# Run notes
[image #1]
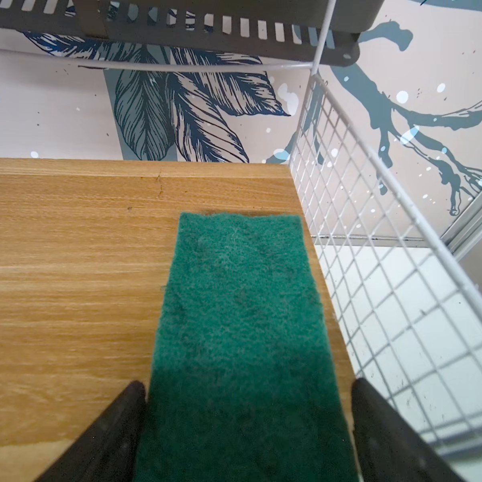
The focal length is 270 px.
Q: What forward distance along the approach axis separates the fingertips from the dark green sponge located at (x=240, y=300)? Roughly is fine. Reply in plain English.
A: 3cm ahead.
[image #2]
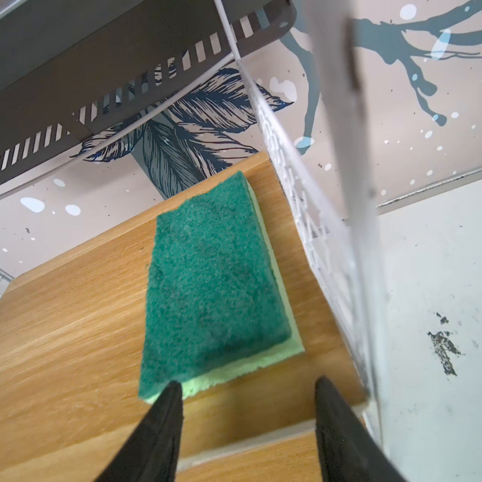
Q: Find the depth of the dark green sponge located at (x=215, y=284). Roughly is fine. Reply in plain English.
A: Depth: 13cm.
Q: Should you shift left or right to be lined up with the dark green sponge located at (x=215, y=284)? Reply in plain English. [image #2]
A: The dark green sponge located at (x=215, y=284)? left.
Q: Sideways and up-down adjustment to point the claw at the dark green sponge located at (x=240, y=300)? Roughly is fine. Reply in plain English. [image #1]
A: Adjust 0cm to the left and 1cm up.
